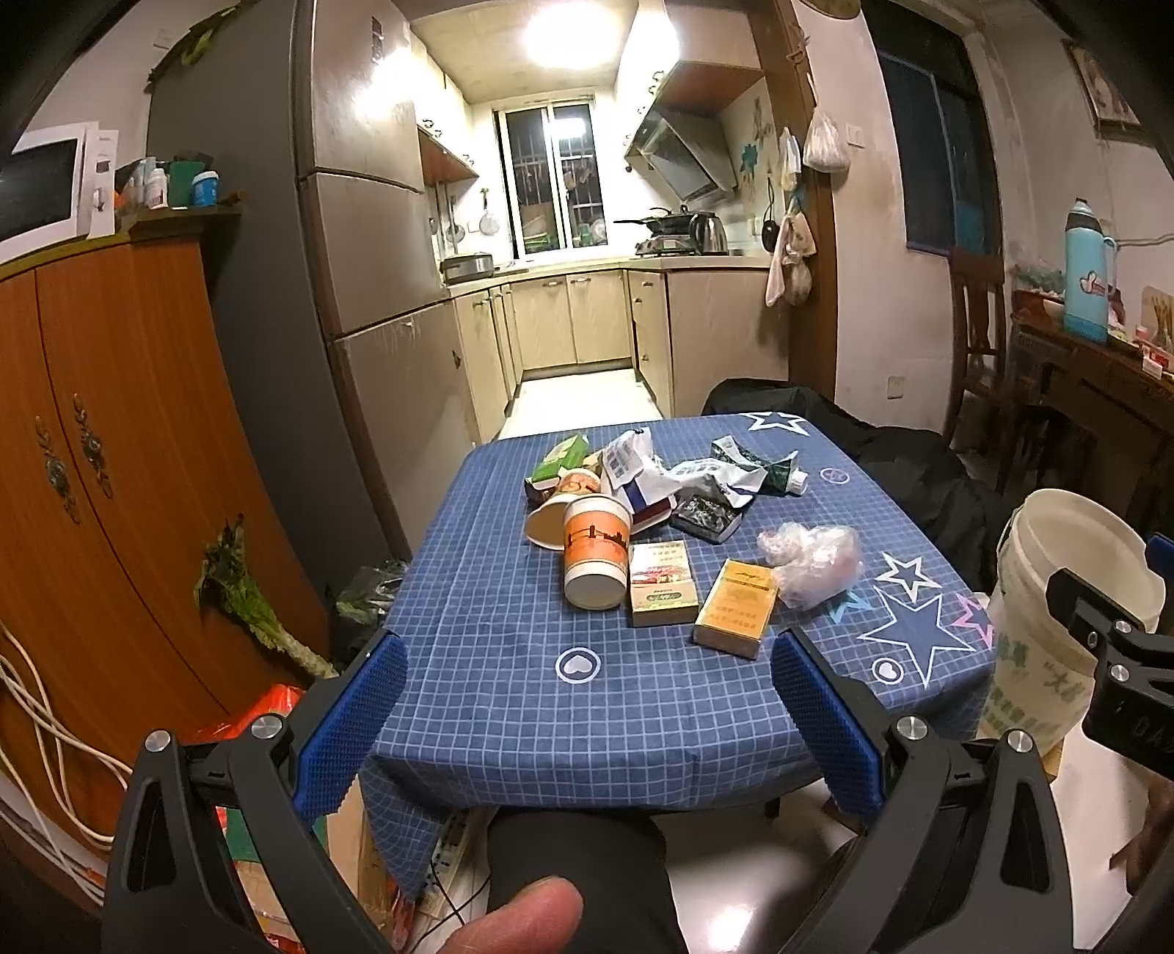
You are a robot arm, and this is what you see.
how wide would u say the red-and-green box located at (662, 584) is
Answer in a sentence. It measures about 5.5 centimeters.
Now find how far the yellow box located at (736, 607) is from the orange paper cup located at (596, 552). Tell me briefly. Around 12.5 centimeters.
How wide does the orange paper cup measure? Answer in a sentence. It's about 5.7 centimeters across.
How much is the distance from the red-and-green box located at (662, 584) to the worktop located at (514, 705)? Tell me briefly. Best guess: 16.1 centimeters.
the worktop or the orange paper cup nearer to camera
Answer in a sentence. That would be the worktop.
